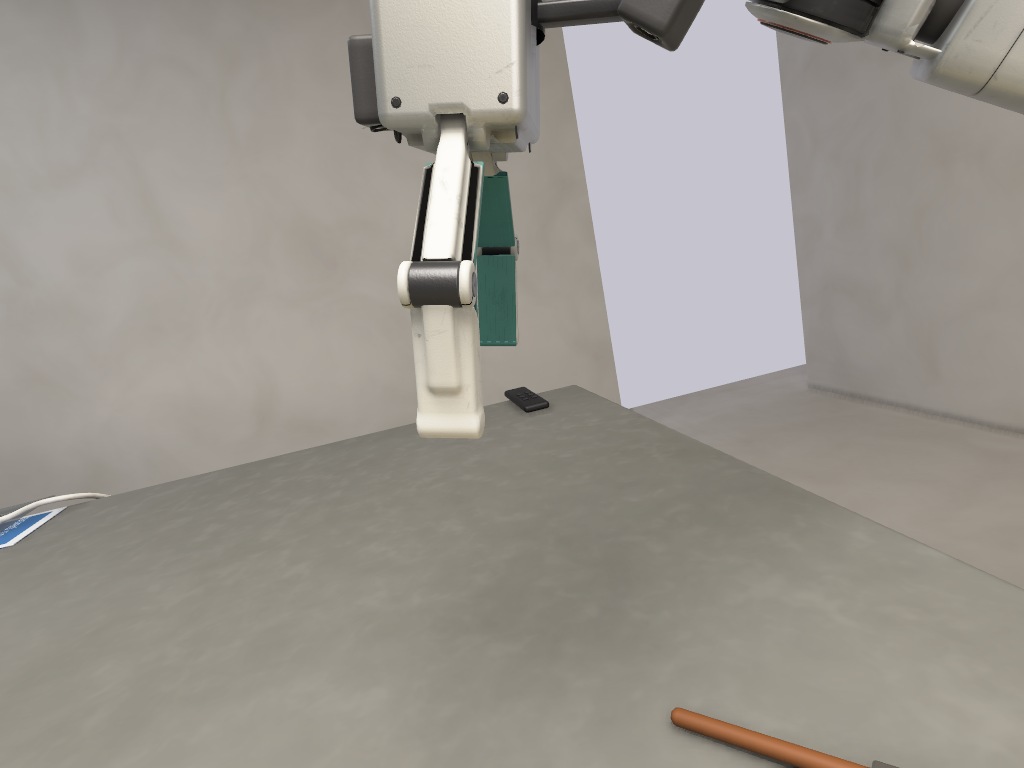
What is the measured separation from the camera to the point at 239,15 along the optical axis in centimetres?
258.8

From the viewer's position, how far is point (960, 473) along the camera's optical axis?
7.205 ft

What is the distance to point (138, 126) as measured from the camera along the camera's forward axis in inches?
100.93

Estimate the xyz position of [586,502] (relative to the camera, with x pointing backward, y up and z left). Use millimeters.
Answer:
(-788, -160, -100)

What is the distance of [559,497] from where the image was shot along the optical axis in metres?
0.822

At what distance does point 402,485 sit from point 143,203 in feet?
7.828

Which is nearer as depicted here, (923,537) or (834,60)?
(923,537)

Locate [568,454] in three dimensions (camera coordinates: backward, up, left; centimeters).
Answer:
(-99.1, -11.9, -9.6)

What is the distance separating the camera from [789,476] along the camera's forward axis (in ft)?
8.024

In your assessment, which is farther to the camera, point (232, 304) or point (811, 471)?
point (232, 304)

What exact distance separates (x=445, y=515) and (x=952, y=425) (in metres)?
2.753

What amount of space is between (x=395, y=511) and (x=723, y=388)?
11.343 ft

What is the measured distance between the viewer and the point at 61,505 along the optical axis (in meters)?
2.720

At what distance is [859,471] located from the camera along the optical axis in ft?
7.773

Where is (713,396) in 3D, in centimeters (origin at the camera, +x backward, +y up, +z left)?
(-380.6, -8.1, -131.0)

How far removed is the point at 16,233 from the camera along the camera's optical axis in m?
2.521

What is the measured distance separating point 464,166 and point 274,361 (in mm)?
2847

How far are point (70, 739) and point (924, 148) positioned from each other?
327.0 cm

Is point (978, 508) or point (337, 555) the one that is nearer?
point (337, 555)

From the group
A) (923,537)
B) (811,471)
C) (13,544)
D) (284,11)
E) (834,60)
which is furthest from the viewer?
(834,60)

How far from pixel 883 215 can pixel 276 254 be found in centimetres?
291.2

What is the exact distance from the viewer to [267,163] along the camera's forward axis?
2.702 metres

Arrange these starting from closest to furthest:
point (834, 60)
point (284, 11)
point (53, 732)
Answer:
point (53, 732)
point (284, 11)
point (834, 60)
